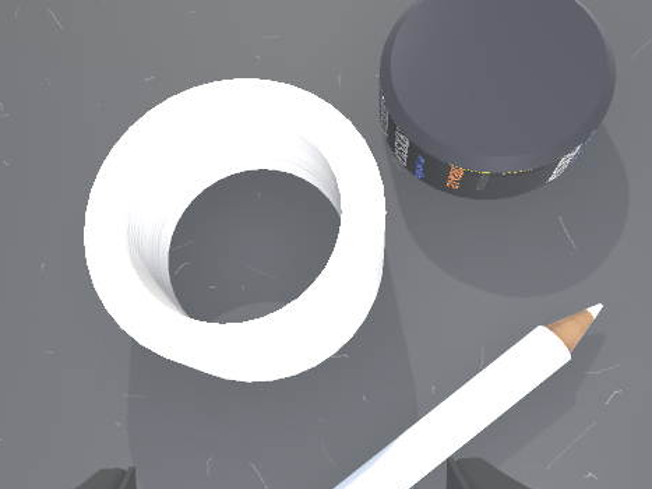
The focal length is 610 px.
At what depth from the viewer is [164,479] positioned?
22.7 centimetres

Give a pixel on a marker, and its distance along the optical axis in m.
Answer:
(432, 439), 0.211 m

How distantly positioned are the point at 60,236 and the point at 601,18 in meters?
0.25

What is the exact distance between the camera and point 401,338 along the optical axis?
9.32 inches

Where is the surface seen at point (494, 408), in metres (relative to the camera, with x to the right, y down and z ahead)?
(0.058, 0.056, 0.213)

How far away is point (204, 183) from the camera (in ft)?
0.85

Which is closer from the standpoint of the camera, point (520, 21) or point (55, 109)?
point (520, 21)

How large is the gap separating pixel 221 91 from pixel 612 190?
6.17 inches

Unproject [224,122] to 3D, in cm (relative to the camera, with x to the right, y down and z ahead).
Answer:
(-3.8, -4.5, 22.2)

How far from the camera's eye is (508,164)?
0.719 feet

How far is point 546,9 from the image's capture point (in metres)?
0.23

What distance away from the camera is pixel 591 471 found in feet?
0.72

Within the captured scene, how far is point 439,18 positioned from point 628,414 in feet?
0.53

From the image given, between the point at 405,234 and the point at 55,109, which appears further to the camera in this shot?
the point at 55,109

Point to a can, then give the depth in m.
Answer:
(493,85), 0.227 m

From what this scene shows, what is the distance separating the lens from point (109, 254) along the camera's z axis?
20.5cm

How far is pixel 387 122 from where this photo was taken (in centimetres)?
24.1

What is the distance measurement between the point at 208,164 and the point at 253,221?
30mm
